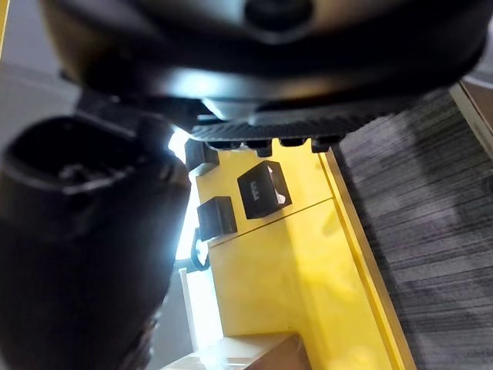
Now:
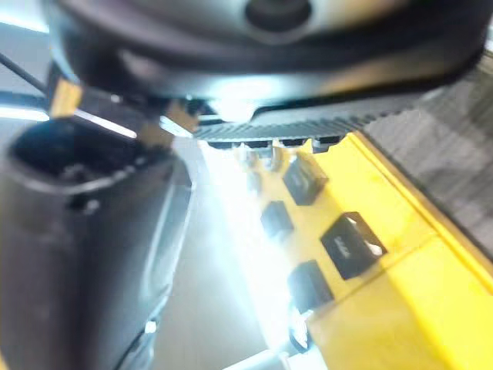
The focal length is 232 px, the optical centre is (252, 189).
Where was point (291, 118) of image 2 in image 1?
on the gripper
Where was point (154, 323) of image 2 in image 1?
on the gripper
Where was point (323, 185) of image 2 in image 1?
hidden
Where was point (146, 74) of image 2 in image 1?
moved
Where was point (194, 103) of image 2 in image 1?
on the gripper
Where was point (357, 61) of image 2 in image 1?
on the gripper
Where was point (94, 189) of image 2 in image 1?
on the gripper
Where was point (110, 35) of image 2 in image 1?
on the gripper
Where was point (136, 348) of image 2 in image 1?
on the gripper
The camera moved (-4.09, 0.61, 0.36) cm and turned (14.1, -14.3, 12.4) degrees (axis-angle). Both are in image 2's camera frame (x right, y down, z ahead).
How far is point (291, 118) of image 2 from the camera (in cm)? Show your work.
Same point in image 1: it moves with the camera, so can't triangulate
Depth by eye ~ 6.5 cm
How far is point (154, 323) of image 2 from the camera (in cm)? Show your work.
Same point in image 1: it moves with the camera, so can't triangulate
Depth by eye ~ 7.2 cm
